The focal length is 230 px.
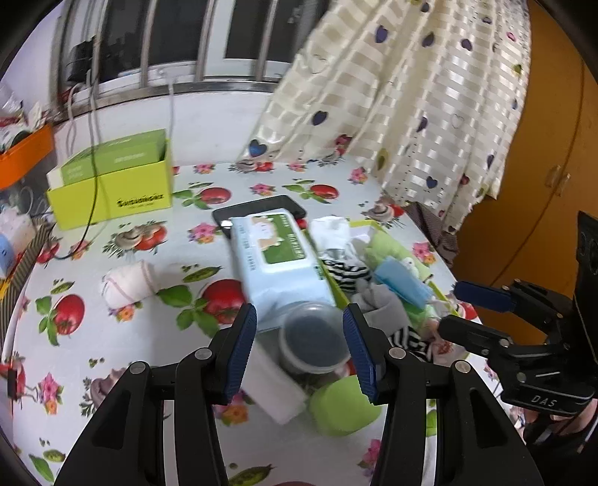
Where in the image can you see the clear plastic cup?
[312,342]

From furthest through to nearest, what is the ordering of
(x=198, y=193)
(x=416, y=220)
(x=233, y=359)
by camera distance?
(x=416, y=220) → (x=198, y=193) → (x=233, y=359)

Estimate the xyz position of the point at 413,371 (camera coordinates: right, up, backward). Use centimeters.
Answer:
(4.0, -4.2, -6.5)

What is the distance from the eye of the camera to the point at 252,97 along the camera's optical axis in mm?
450

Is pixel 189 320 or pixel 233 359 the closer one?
pixel 233 359

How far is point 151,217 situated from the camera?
0.362 meters

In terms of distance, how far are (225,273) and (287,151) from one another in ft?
1.296

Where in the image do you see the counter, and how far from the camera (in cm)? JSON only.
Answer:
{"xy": [157, 348], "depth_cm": 20.8}

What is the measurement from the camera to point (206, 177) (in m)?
0.495

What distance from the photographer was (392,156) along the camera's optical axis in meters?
0.598

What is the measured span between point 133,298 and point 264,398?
7.40 inches

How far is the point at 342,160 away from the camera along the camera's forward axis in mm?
591

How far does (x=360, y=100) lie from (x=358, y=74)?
7.8 cm

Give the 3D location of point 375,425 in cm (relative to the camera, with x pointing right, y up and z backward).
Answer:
(8.5, -18.8, -18.6)

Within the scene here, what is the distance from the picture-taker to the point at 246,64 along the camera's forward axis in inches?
17.34

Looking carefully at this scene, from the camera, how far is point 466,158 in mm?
618

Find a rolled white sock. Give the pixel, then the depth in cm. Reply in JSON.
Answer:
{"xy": [127, 284], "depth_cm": 21.2}

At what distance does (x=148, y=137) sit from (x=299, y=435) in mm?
513

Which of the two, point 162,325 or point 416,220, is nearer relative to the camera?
point 162,325

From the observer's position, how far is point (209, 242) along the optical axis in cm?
34.2
